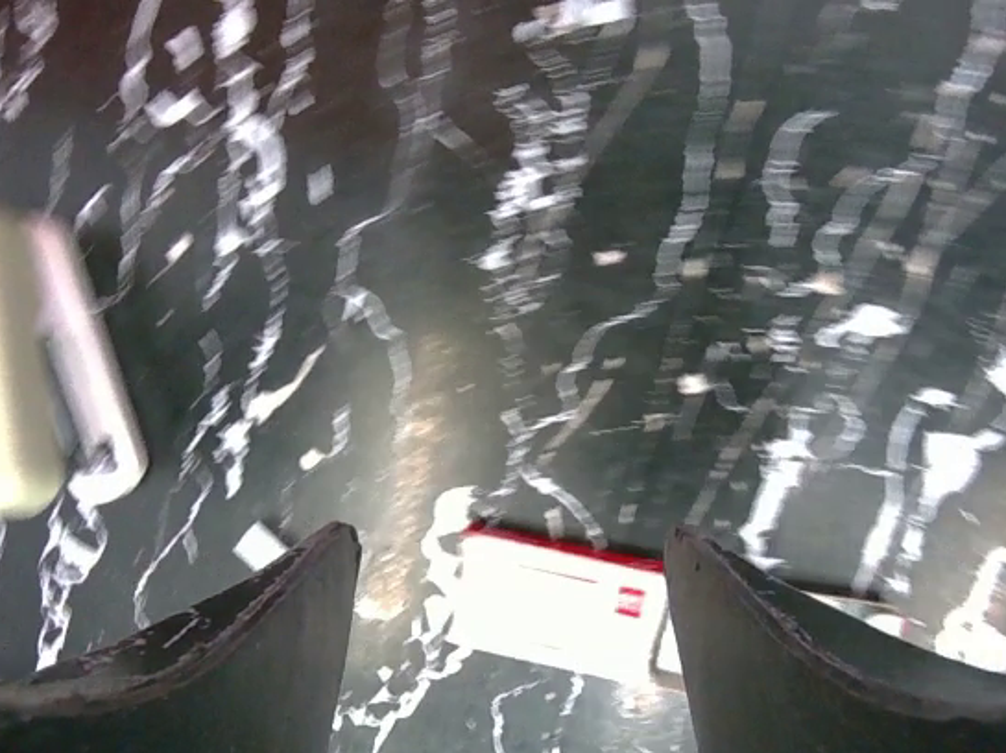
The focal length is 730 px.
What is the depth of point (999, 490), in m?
0.217
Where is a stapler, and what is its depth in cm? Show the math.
Pixel: (37, 419)
Edge pixels: (1, 209), (53, 497)
Size in the image = sqrt((53 - 1)**2 + (497 - 209)**2) = 293 px
Actual size ~ 10.1 cm
Distance from the camera = focal length * actual size / size in the image = 730 * 10.1 / 293 = 25.2 cm
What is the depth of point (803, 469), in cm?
22.8
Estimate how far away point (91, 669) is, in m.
0.076
